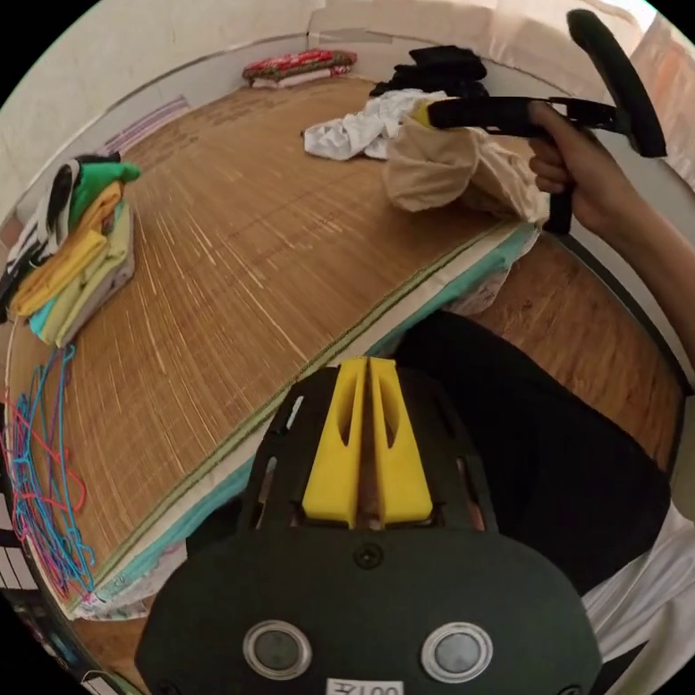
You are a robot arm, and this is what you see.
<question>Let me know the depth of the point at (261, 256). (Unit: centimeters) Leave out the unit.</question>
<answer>34</answer>
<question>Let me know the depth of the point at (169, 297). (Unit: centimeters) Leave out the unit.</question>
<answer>33</answer>
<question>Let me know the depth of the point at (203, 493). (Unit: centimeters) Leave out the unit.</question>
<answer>22</answer>
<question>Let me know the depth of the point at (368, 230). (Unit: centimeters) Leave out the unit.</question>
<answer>35</answer>
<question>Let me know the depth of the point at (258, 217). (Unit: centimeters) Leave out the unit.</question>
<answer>39</answer>
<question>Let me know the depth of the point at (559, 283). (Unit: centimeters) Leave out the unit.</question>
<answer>98</answer>
